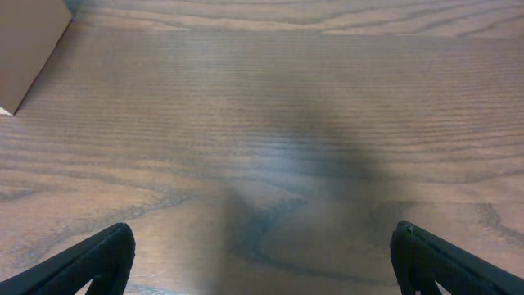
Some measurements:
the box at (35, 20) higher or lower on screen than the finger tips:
Higher.
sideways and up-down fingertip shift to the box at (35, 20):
20.8 centimetres left and 7.6 centimetres up.
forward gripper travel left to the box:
19.6 centimetres.
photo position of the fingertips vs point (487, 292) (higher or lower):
Higher.
